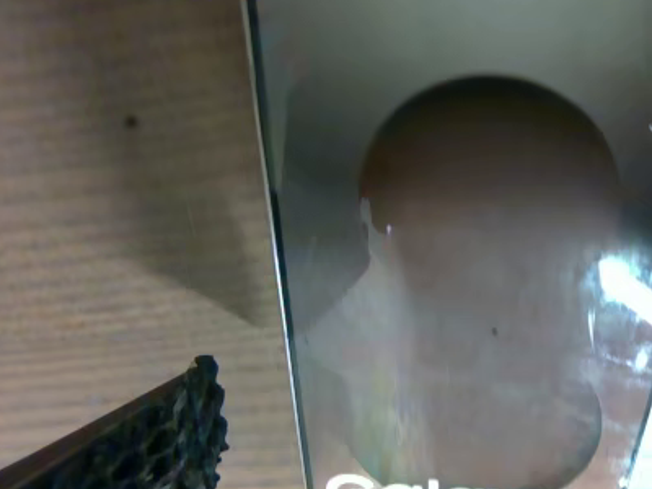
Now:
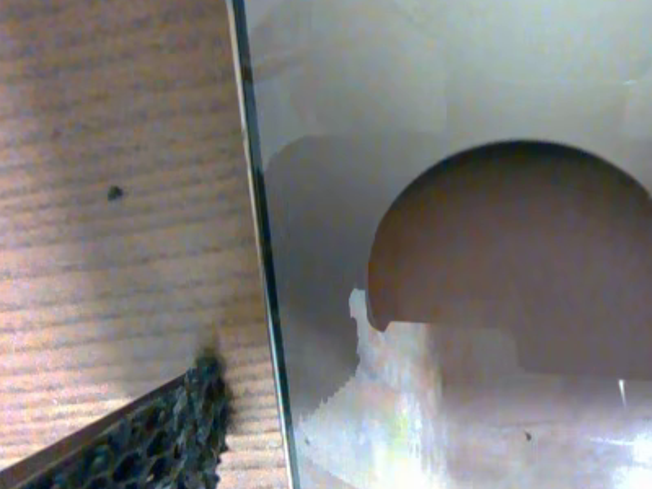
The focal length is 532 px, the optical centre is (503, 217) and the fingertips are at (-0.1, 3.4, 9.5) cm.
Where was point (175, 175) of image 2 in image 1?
[184, 106]
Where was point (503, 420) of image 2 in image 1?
[474, 320]
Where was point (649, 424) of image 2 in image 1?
[596, 323]
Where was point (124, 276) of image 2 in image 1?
[139, 198]
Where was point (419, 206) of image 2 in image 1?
[403, 137]
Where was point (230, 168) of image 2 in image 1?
[233, 101]
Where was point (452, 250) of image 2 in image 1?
[430, 173]
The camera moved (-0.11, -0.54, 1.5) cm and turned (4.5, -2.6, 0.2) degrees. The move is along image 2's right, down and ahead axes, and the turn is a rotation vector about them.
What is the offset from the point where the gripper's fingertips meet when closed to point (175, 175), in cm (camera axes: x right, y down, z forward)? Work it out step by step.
Match in image 1: (184, 106)
Lens distortion: small
Corrected for the turn = (184, 106) rotated by (-4.5, 2.6, -0.2) degrees = (219, 152)
Parallax in x = 219 - 175 = 44 px
Pixels from centre = 219 - 503 = -284 px
Depth = (focal length * move right - pixels from centre * move ahead) / parallax = (532 * (-0.11) - (-284) * 1.5) / 44 = (-58.52 - (-426)) / 44 = 367.48 / 44 = 8.4 cm
Right of the camera = (x - centre x) * depth / focal length = (175 - 503) * 8.4 / 532 = -5.2 cm
Down from the camera = (y - centre y) * depth / focal length = (175 - 217) * 8.4 / 532 = -0.7 cm
From the fingertips = (right, down, depth) - fingertips = (-5.2, -0.7, 8.4) - (-0.1, 3.4, 9.5) = (-5.1, -4.1, -1.1) cm
Between the fingers? no
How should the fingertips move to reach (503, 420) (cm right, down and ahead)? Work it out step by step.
Match in image 1: (474, 320)
Lens distortion: small
Corrected for the turn = (474, 320) rotated by (-4.5, 2.6, -0.2) degrees = (498, 364)
Parallax in y = 364 - 420 = -56 px
Pixels from centre = 364 - 217 = 147 px
Depth = (focal length * move down - pixels from centre * move ahead) / parallax = (532 * (-0.54) - 147 * 1.5) / (-56) = (-287.28 - 220.5) / (-56) = -507.78 / (-56) = 9.1 cm
Right of the camera = (x - centre x) * depth / focal length = (503 - 503) * 9.1 / 532 = 0.0 cm
Down from the camera = (y - centre y) * depth / focal length = (420 - 217) * 9.1 / 532 = 3.5 cm
From the fingertips = (right, down, depth) - fingertips = (0.0, 3.5, 9.1) - (-0.1, 3.4, 9.5) = (0.1, 0.1, -0.4) cm
Between the fingers? yes
